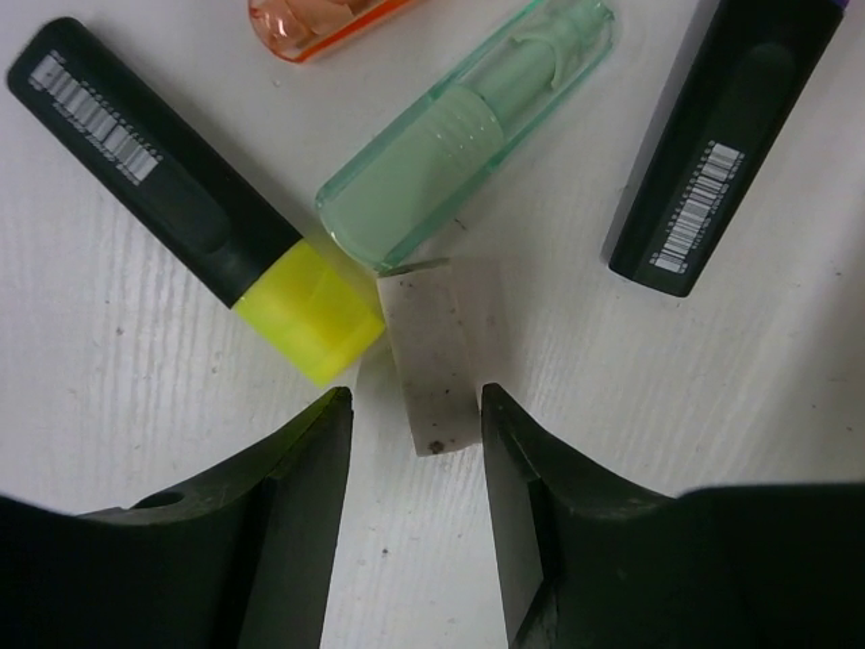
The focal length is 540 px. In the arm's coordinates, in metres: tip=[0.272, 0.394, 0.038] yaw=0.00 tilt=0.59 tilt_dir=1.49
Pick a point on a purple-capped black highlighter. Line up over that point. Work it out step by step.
Purple-capped black highlighter: pixel (764, 46)
Where the gripper would land: (416, 397)
Gap right in the image ~ 0.080 m
Gap up in the image ~ 0.087 m
Image right, in the arm's axes = (cos(yaw), sin(yaw)) = (cos(0.00), sin(0.00)) = (1.000, 0.000)
Image up, in the arm's axes = (-sin(yaw), cos(yaw)) = (0.000, 1.000)
Move = gap right * image right + gap up * image up = 0.080 * (1.000, 0.000) + 0.087 * (0.000, 1.000) = (0.080, 0.087) m
Goal = tip + move = (0.272, 0.394) + (0.080, 0.087) = (0.352, 0.481) m
Distance to move = sqrt(0.080**2 + 0.087**2) = 0.118 m
Lined up to begin with (within 0.02 m)? 0.118 >= 0.02, so no
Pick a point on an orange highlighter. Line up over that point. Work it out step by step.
Orange highlighter: pixel (295, 27)
Where the gripper would land: (416, 397)
Gap right in the image ~ -0.026 m
Gap up in the image ~ 0.092 m
Image right, in the arm's axes = (cos(yaw), sin(yaw)) = (cos(0.00), sin(0.00)) = (1.000, 0.000)
Image up, in the arm's axes = (-sin(yaw), cos(yaw)) = (0.000, 1.000)
Move = gap right * image right + gap up * image up = -0.026 * (1.000, 0.000) + 0.092 * (0.000, 1.000) = (-0.026, 0.092) m
Goal = tip + move = (0.272, 0.394) + (-0.026, 0.092) = (0.246, 0.486) m
Distance to move = sqrt((-0.026)**2 + 0.092**2) = 0.096 m
Lined up to begin with (within 0.02 m)? 0.096 >= 0.02, so no
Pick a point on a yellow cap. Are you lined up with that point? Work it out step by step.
Yellow cap: pixel (299, 304)
Where the gripper would land: (416, 397)
Gap right in the image ~ -0.029 m
Gap up in the image ~ 0.028 m
Image right, in the arm's axes = (cos(yaw), sin(yaw)) = (cos(0.00), sin(0.00)) = (1.000, 0.000)
Image up, in the arm's axes = (-sin(yaw), cos(yaw)) = (0.000, 1.000)
Move = gap right * image right + gap up * image up = -0.029 * (1.000, 0.000) + 0.028 * (0.000, 1.000) = (-0.029, 0.028) m
Goal = tip + move = (0.272, 0.394) + (-0.029, 0.028) = (0.243, 0.422) m
Distance to move = sqrt((-0.029)**2 + 0.028**2) = 0.040 m
Lined up (within 0.02 m)? 0.040 >= 0.02, so no
